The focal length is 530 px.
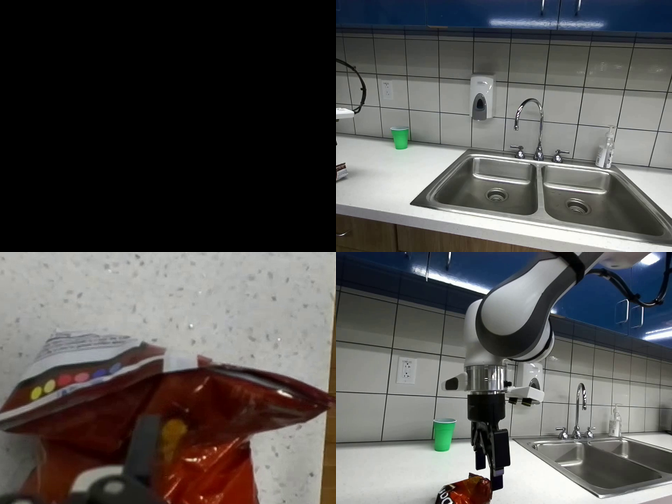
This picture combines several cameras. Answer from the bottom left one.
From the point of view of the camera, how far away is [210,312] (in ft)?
0.796

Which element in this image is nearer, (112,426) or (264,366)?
(112,426)

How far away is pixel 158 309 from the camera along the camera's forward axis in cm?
24.3

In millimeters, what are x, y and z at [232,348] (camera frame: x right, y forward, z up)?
(30, 247, 14)

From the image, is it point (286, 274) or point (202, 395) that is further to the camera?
point (286, 274)

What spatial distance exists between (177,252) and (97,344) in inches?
2.38

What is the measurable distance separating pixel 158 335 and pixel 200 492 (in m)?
0.074

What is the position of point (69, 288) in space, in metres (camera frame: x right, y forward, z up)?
(-0.044, 0.241, 0.041)

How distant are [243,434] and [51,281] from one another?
4.36 inches

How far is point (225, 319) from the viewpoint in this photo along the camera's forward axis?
243mm

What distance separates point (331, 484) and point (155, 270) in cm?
106.9

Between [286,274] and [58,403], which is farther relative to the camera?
[286,274]

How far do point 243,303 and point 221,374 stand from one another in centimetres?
7.5

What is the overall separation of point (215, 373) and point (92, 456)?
6.0 cm

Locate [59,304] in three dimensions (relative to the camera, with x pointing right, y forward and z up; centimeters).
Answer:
(-4.8, 24.3, 3.3)

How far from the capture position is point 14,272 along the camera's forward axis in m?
0.239

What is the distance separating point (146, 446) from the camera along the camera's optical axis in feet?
0.445

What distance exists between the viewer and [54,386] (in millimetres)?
197

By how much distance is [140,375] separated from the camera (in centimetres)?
18.0

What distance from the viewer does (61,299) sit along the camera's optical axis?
0.242m

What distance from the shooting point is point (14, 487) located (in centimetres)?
26.6
